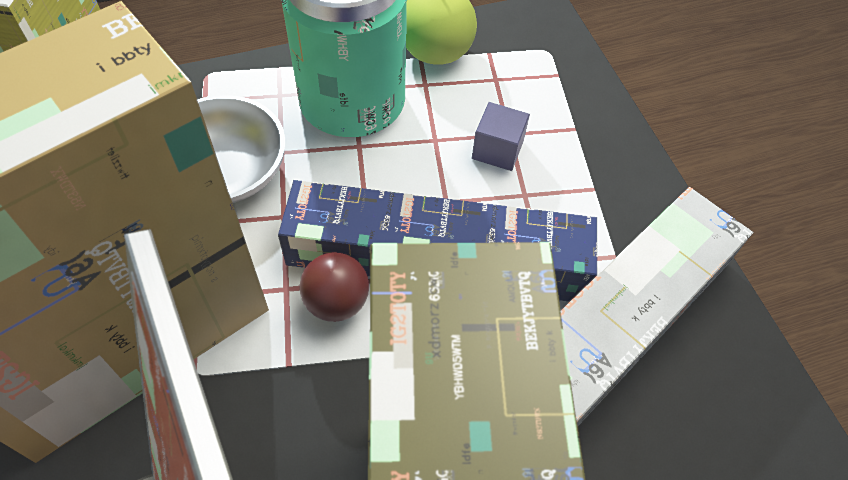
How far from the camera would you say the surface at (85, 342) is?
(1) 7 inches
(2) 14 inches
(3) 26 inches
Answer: 2
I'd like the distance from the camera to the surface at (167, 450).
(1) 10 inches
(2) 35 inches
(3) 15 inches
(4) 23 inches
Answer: 1
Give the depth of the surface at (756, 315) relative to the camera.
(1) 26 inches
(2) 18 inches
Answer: 2
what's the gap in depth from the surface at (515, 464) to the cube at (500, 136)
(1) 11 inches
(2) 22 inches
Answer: 1
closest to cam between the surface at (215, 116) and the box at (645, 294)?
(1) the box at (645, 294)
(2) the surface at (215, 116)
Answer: 1
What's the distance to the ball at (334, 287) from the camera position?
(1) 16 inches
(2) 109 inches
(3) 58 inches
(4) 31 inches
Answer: 1
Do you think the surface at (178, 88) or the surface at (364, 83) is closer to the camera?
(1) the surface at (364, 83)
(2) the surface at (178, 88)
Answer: 2
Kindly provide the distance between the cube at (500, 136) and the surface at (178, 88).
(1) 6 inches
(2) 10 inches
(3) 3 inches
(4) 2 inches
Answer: 2
